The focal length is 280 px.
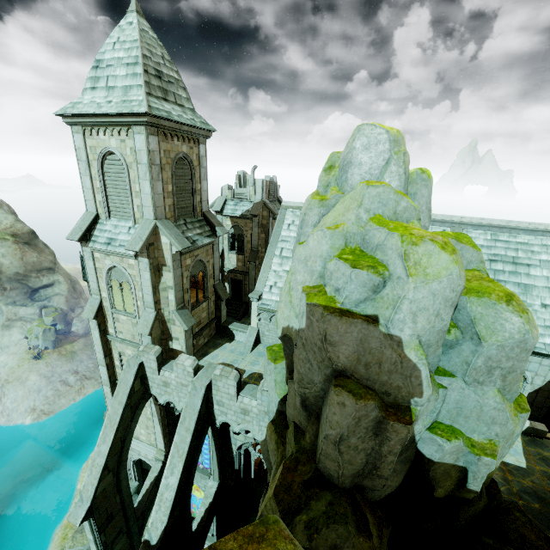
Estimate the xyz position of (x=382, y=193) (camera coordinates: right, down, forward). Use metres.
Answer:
(3.09, -2.33, 7.88)

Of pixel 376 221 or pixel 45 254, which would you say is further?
pixel 45 254

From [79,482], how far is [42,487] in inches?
204

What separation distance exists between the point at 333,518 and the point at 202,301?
13814 mm

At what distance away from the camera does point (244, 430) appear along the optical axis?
15250 mm

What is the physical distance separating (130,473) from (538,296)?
101 ft

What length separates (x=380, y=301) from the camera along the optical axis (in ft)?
22.5

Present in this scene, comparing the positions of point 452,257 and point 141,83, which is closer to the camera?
point 452,257

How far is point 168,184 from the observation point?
582 inches

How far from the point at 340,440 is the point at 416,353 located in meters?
2.80

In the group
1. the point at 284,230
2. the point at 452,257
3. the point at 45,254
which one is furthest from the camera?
the point at 45,254

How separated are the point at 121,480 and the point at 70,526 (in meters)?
29.3

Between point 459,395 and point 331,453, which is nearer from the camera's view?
point 331,453

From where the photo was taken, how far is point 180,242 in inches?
573

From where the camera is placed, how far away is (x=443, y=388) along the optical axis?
7746 millimetres

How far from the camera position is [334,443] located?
6832 millimetres

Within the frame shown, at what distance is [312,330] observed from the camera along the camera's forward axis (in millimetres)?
7418

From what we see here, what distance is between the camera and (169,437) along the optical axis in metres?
18.7

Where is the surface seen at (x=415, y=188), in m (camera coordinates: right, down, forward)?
(5.10, -3.14, 9.98)

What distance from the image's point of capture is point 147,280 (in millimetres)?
14945

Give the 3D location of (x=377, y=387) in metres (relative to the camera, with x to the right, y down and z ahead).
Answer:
(2.59, 2.83, 6.94)

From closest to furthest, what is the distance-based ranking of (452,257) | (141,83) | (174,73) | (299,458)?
(452,257) < (299,458) < (141,83) < (174,73)

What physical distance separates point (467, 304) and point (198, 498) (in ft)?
94.8
